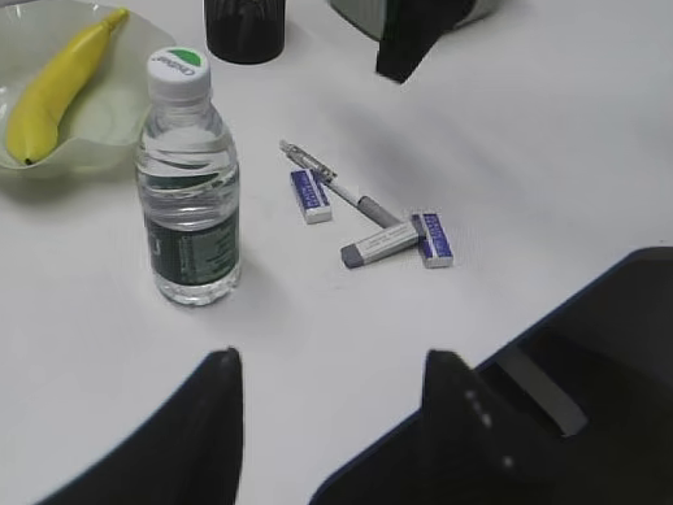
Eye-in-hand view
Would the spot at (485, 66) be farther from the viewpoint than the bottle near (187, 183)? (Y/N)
Y.

